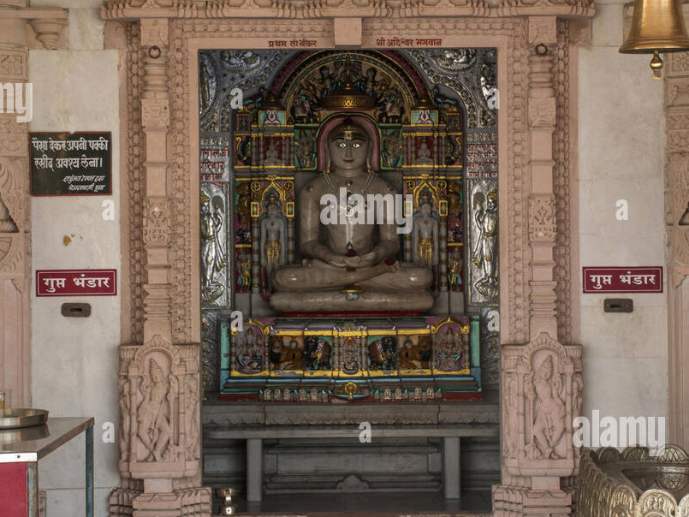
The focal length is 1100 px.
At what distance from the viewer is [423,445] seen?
24.9 ft

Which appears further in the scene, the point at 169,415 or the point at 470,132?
the point at 470,132

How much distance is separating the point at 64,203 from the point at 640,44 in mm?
3504

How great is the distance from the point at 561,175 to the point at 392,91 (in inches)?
86.3

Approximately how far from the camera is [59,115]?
21.2 feet

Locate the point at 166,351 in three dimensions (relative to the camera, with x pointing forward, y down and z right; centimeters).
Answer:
(638, 54, -103)

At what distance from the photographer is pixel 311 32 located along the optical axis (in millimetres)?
6414

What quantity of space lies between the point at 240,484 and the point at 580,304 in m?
2.65

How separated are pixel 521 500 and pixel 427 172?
9.21ft

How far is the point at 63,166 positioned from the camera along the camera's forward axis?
6.47 metres

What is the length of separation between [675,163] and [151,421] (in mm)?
3389

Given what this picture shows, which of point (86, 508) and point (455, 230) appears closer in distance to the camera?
point (86, 508)

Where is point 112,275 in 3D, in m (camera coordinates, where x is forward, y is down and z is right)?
(6.51, 0.10, -1.37)

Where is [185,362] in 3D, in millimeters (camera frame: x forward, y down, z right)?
(6399, 604, -925)

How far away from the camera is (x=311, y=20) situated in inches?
252

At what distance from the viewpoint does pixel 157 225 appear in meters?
6.39

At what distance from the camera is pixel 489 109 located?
734 cm

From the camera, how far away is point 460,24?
6392 mm

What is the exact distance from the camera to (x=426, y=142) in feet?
27.0

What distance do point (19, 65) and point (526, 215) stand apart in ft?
10.1

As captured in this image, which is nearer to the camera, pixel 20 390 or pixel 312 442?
pixel 20 390
